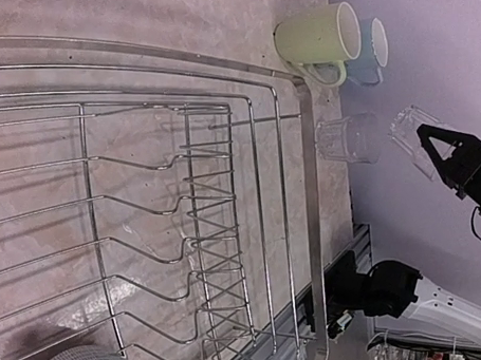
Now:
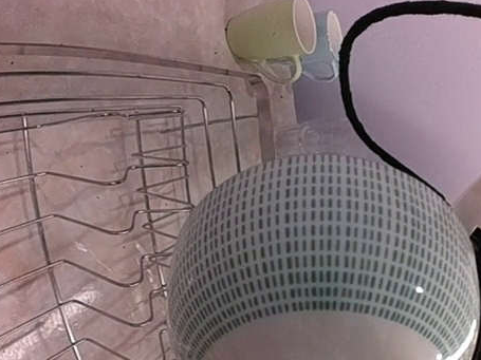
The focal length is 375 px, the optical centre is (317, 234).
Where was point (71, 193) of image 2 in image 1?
[121, 179]
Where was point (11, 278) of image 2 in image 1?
[59, 250]
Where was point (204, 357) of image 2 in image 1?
moved
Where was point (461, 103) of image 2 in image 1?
out of view
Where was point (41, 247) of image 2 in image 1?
[90, 225]
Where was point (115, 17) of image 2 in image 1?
[167, 19]
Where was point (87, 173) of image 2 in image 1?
[137, 161]
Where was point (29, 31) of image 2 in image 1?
[86, 29]
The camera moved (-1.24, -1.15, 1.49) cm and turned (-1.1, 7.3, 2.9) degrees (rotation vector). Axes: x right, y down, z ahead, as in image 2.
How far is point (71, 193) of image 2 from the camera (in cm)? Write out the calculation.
Match in image 1: (121, 179)
Lens distortion: too large to triangulate
Depth by eye: about 24.6 cm
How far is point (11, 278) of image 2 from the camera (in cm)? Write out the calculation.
Match in image 1: (59, 250)
Lens distortion: too large to triangulate
Depth by eye: about 19.4 cm
